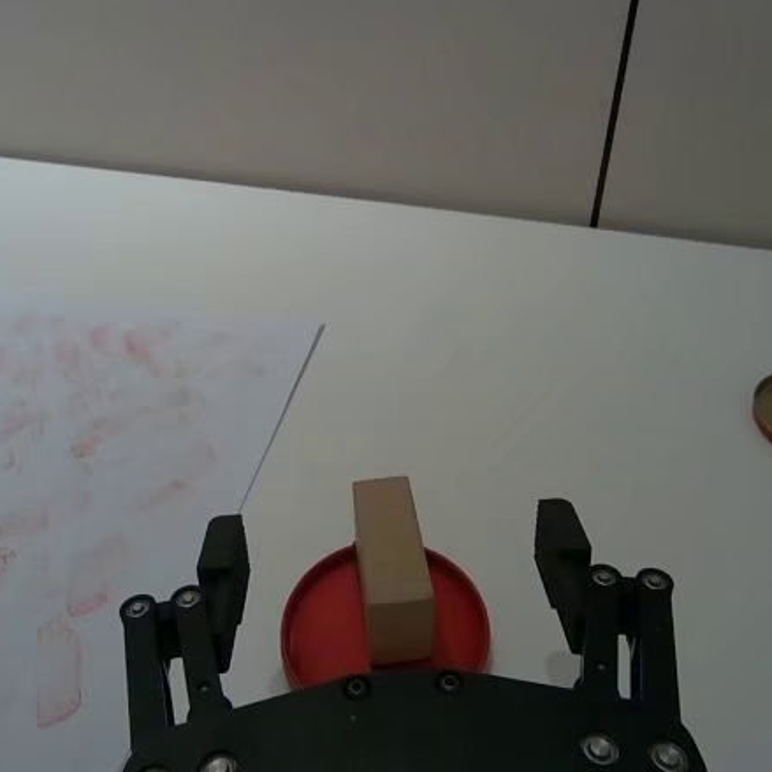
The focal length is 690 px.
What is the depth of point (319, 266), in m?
0.406
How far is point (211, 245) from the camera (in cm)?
42.8
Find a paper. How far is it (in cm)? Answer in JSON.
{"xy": [7, 454], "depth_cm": 28.0}
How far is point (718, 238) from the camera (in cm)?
45.8
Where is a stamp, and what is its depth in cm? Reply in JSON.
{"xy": [393, 575], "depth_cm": 19.0}
